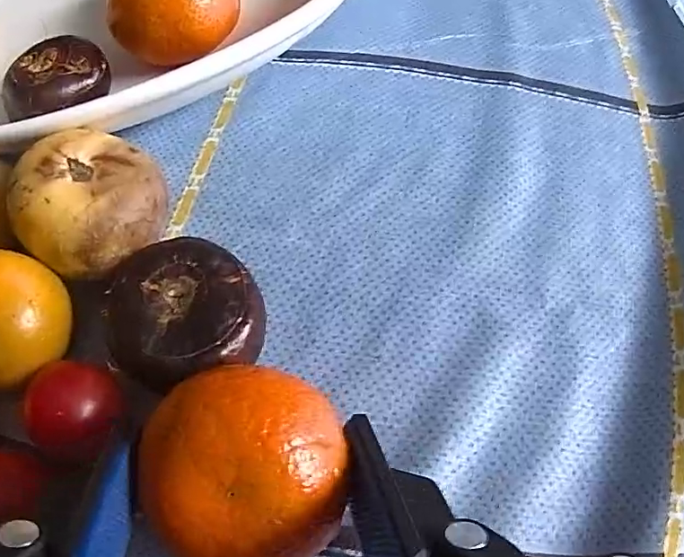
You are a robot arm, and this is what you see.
- From this vantage point, how far off is the surface at 322,357? Tell me briefly.
- Approximately 14.5 cm.
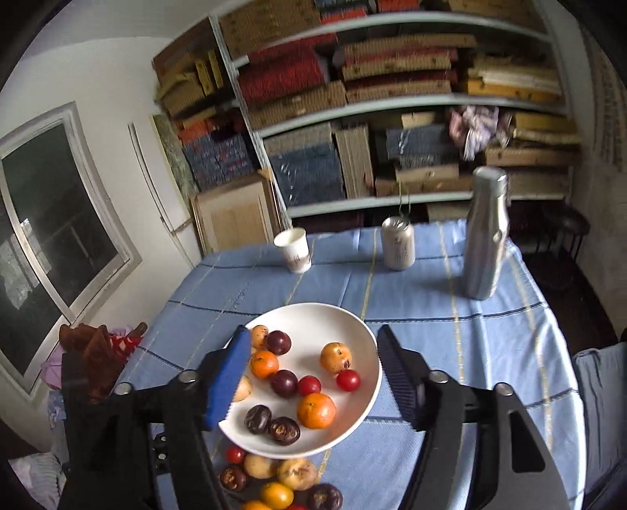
- From this vantage point, how far off is the surface at 284,284? Tell me briefly.
- Approximately 53.1 cm.
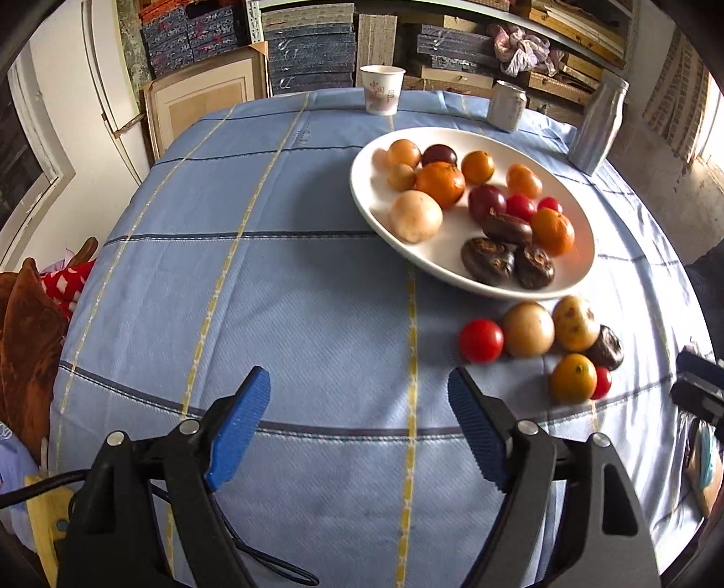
- From this vantage point, how far off is the surface at 545,158? Tell me briefly.
- Approximately 35.7 cm.
